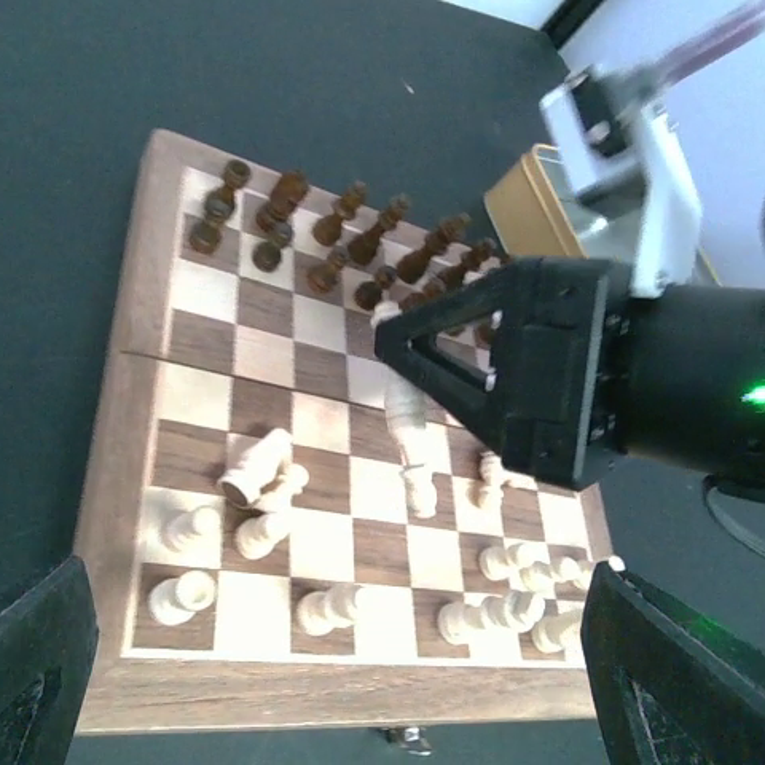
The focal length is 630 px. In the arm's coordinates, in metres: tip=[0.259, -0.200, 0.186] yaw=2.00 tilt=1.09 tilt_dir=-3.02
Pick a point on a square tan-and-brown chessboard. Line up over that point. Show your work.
Square tan-and-brown chessboard: at (230, 351)
Where the gripper would land: (112, 693)
Gap right in the picture ~ 0.024 m
Gap up in the picture ~ 0.146 m
Picture right, in the arm's axes = (cos(yaw), sin(yaw)) = (cos(2.00), sin(2.00)) = (-0.416, 0.909)
Picture up, in the arm's axes = (-sin(yaw), cos(yaw)) = (-0.909, -0.416)
Move = gap right * picture right + gap up * picture up = 0.024 * (-0.416, 0.909) + 0.146 * (-0.909, -0.416) = (-0.143, -0.039) m
New position = tip + move = (0.259, -0.200) + (-0.143, -0.039) = (0.116, -0.239) m
Distance to move = sqrt((-0.143)**2 + (-0.039)**2) = 0.148 m
Lined up already (within 0.02 m)? 0.148 >= 0.02, so no
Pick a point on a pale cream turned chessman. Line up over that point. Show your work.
Pale cream turned chessman: at (177, 598)
Where the gripper would land: (112, 693)
Gap right in the picture ~ 0.009 m
Gap up in the picture ~ 0.027 m
Picture right, in the arm's axes = (cos(yaw), sin(yaw)) = (cos(2.00), sin(2.00)) = (-0.416, 0.909)
Picture up, in the arm's axes = (-sin(yaw), cos(yaw)) = (-0.909, -0.416)
Move = gap right * picture right + gap up * picture up = 0.009 * (-0.416, 0.909) + 0.027 * (-0.909, -0.416) = (-0.028, -0.003) m
New position = tip + move = (0.259, -0.200) + (-0.028, -0.003) = (0.231, -0.203) m
Distance to move = sqrt((-0.028)**2 + (-0.003)**2) = 0.028 m
Lined up already (within 0.02 m)? 0.028 >= 0.02, so no
